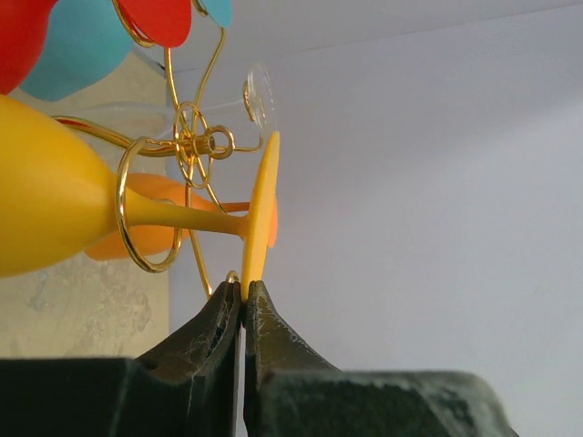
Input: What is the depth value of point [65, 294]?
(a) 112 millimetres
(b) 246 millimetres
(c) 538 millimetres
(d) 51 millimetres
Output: (c) 538 millimetres
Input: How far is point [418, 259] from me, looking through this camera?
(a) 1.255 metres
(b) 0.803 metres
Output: (b) 0.803 metres
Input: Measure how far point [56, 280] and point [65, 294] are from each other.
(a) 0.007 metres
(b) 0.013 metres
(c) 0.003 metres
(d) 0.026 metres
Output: (d) 0.026 metres
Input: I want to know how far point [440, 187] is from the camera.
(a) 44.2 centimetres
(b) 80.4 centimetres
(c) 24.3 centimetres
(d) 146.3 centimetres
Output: (b) 80.4 centimetres
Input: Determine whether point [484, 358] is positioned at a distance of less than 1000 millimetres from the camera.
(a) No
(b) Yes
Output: (b) Yes
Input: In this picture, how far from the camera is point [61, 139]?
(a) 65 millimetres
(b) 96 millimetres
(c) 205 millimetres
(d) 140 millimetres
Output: (d) 140 millimetres
